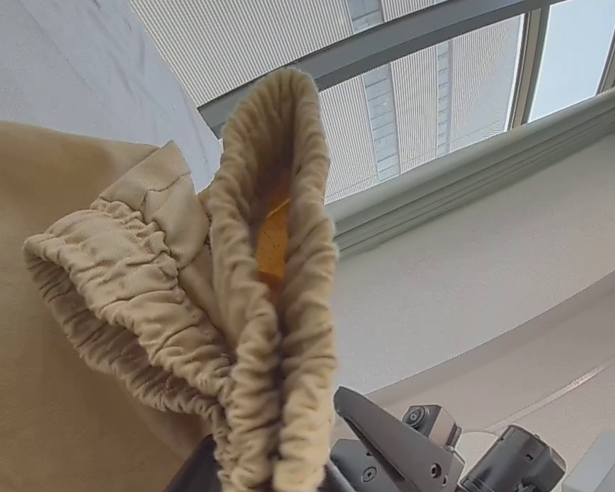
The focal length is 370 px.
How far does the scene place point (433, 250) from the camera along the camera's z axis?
82.45 inches

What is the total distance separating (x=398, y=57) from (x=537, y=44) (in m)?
0.902

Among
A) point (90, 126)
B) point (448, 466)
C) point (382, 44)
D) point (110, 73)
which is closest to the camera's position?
point (448, 466)

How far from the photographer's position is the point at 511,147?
75.79 inches

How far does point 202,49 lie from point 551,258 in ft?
6.798

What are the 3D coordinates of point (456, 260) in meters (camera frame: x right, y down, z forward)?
(0.851, 0.079, 2.049)

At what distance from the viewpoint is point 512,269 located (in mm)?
1968

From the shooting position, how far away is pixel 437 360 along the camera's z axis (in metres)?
1.879

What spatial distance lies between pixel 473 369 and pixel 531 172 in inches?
50.57

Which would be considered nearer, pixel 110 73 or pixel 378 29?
pixel 110 73

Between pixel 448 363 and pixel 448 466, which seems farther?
pixel 448 363

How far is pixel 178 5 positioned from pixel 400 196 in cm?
136.0

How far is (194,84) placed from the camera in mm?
1257

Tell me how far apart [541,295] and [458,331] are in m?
0.521

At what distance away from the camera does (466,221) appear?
211.8cm

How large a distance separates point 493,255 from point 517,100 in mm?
879

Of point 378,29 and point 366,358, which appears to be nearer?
point 378,29

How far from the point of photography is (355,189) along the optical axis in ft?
6.456

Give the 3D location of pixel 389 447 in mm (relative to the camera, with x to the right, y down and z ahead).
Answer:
(43, 98, 167)

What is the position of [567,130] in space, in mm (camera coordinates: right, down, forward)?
(1603, -685, 1973)

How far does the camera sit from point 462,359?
196.4cm

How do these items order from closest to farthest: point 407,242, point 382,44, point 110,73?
point 110,73
point 382,44
point 407,242

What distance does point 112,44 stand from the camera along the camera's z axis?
0.541 meters
